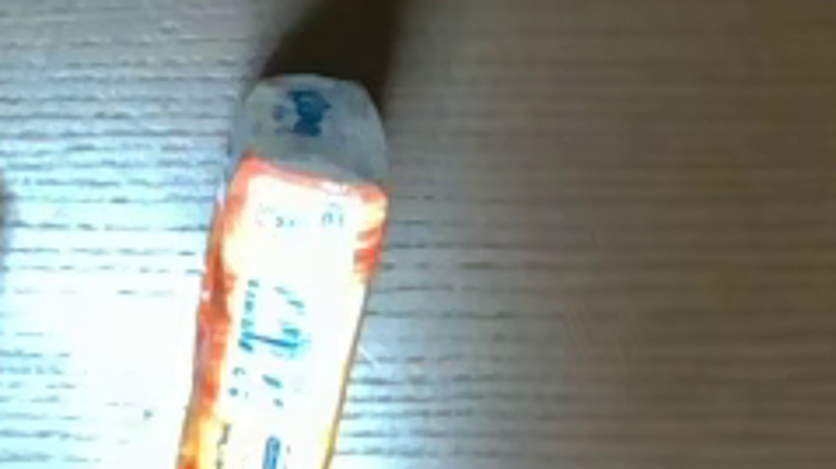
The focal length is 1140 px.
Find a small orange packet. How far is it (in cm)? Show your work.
Pixel: (295, 239)
Endpoints: (205, 289), (358, 324)
Apparent size = √((358 − 205)² + (324 − 289)²) = 157 px
Real size ≈ 2.7 cm
Depth = focal length × real size ÷ apparent size = 1140 × 2.7 ÷ 157 = 19.6 cm
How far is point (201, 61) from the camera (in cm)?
23.4
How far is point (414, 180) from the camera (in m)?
0.241
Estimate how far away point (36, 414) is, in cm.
25.8
